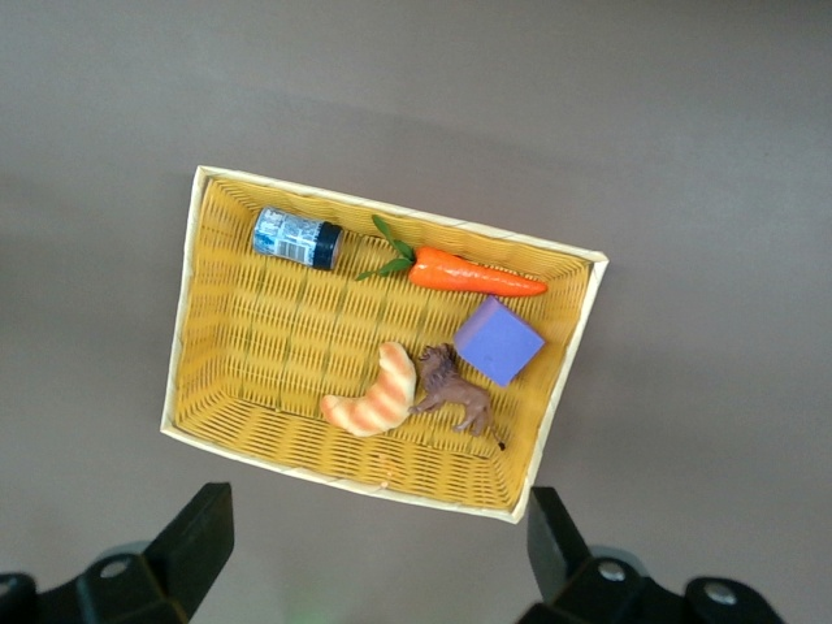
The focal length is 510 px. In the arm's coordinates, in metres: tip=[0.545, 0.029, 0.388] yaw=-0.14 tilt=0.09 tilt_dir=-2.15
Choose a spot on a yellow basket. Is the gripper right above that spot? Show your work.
Yellow basket: at (276, 334)
Where the gripper would land: (418, 300)
Gap right in the image ≈ -0.157 m
Gap up in the image ≈ -0.037 m
Image right, in the arm's axes = (cos(yaw), sin(yaw)) = (cos(-0.14), sin(-0.14)) = (0.990, -0.140)
Image up, in the arm's axes = (-sin(yaw), cos(yaw)) = (0.140, 0.990)
Move = gap right * image right + gap up * image up = -0.157 * (0.990, -0.140) + (-0.037) * (0.140, 0.990) = (-0.161, -0.015) m
Goal = tip + move = (0.545, 0.029) + (-0.161, -0.015) = (0.384, 0.014) m
Distance to move = sqrt((-0.161)^2 + (-0.015)^2) = 0.162 m
Lined up (within 0.02 m)? 0.162 >= 0.02, so no
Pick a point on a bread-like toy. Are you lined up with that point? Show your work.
Bread-like toy: at (377, 412)
Where the gripper would land: (418, 300)
Gap right in the image ≈ -0.043 m
Gap up in the image ≈ -0.114 m
Image right, in the arm's axes = (cos(yaw), sin(yaw)) = (cos(-0.14), sin(-0.14)) = (0.990, -0.140)
Image up, in the arm's axes = (-sin(yaw), cos(yaw)) = (0.140, 0.990)
Move = gap right * image right + gap up * image up = -0.043 * (0.990, -0.140) + (-0.114) * (0.140, 0.990) = (-0.059, -0.107) m
Goal = tip + move = (0.545, 0.029) + (-0.059, -0.107) = (0.486, -0.078) m
Distance to move = sqrt((-0.059)^2 + (-0.107)^2) = 0.122 m
Lined up (within 0.02 m)? 0.122 >= 0.02, so no
